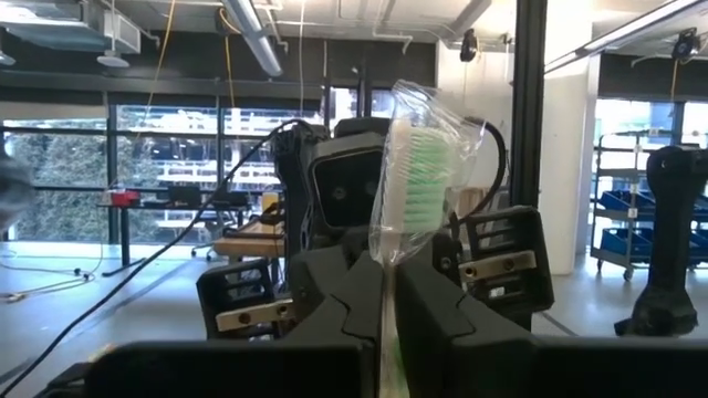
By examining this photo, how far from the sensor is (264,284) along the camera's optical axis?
195 millimetres

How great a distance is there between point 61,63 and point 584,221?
21.527ft

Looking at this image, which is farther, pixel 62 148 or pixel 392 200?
pixel 62 148

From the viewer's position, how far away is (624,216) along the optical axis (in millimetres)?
4013

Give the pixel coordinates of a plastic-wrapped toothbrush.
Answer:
(412,176)

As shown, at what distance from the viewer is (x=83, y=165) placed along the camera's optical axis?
14.099 ft

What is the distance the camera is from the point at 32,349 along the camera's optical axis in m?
2.353

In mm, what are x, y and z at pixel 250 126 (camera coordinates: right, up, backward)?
(-1305, 936, -4416)

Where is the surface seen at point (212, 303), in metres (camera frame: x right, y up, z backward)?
(-0.076, -0.054, -0.189)

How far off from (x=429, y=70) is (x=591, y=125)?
2057 mm

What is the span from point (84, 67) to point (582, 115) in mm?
5924

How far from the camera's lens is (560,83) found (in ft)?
13.451

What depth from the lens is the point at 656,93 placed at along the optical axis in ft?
14.854

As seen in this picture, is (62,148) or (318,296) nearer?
(318,296)

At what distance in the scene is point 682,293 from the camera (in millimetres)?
601

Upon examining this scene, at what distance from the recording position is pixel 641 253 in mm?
4025

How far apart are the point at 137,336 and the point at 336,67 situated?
3.611 meters

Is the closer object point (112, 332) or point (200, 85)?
point (112, 332)
